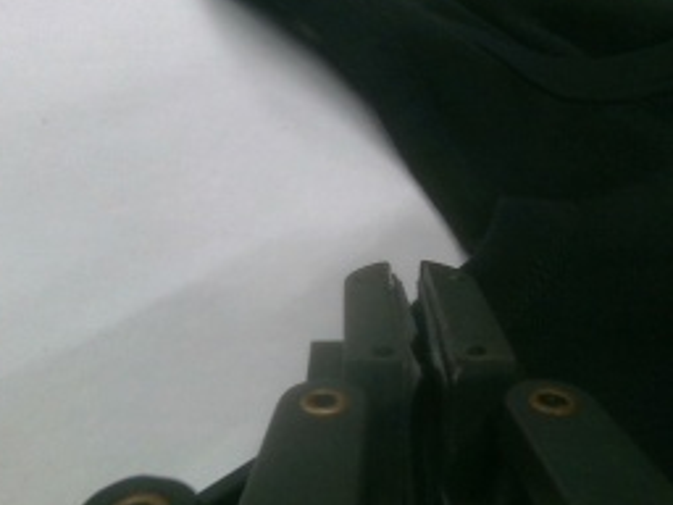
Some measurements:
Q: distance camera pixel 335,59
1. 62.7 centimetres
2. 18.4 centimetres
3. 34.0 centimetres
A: 2.
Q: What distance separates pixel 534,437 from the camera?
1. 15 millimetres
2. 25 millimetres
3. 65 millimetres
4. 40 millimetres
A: 3.
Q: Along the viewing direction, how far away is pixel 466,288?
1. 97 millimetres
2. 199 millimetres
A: 1.
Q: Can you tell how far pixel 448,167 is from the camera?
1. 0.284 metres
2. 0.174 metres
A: 2.
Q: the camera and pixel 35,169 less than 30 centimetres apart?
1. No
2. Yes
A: 2.
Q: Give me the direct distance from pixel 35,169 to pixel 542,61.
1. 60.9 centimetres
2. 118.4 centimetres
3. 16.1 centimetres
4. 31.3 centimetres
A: 3.
